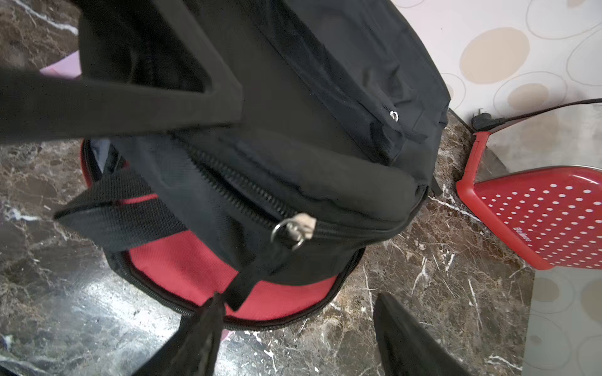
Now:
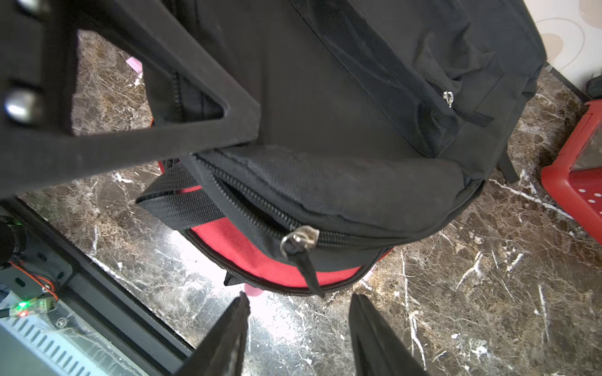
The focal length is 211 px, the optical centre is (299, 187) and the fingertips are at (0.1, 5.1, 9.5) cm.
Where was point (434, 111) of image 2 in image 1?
[385, 127]
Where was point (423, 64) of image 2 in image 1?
[371, 89]
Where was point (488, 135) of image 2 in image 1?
[424, 150]
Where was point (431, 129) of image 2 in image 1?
[383, 143]
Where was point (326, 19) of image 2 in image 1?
[288, 42]
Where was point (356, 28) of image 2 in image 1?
[315, 54]
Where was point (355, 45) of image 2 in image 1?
[314, 69]
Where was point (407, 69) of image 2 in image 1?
[361, 89]
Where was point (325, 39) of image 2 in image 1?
[288, 59]
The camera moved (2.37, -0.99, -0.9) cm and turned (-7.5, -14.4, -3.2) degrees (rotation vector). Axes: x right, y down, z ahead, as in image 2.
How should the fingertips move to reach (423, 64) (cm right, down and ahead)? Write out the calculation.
Match in image 1: (371, 89)
Lens distortion: small
Corrected for the turn = (371, 89) rotated by (7.5, 14.4, 3.2) degrees = (454, 42)
Disparity in x = 454 - 423 = 31 px
Pixels from centre = 454 - 299 = 155 px
Depth = (focal length * move right - pixels from centre * move ahead) / disparity = (211 * 2.37 - 155 * (-0.9)) / 31 = (500.07 - (-139.5)) / 31 = 639.57 / 31 = 20.6 cm
Right of the camera: about 12.1 cm
Down from the camera: about -11.2 cm
From the fingertips = (right, down, depth) - fingertips = (12.1, -11.2, 20.6) - (0.1, 5.1, 9.5) = (12.0, -16.3, 11.1) cm
Would the fingertips close on that exact spot? no
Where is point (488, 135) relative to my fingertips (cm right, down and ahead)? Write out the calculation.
Match in image 1: (424, 150)
Lens distortion: small
Corrected for the turn = (424, 150) rotated by (7.5, 14.4, 3.2) degrees = (521, 119)
Disparity in x = 521 - 488 = 33 px
Pixels from centre = 521 - 299 = 222 px
Depth = (focal length * move right - pixels from centre * move ahead) / disparity = (211 * 2.37 - 222 * (-0.9)) / 33 = (500.07 - (-199.8)) / 33 = 699.87 / 33 = 21.2 cm
Right of the camera: about 19.1 cm
Down from the camera: about -4.9 cm
From the fingertips = (right, down, depth) - fingertips = (19.1, -4.9, 21.2) - (0.1, 5.1, 9.5) = (19.0, -10.0, 11.7) cm
Would the fingertips close on that exact spot? no
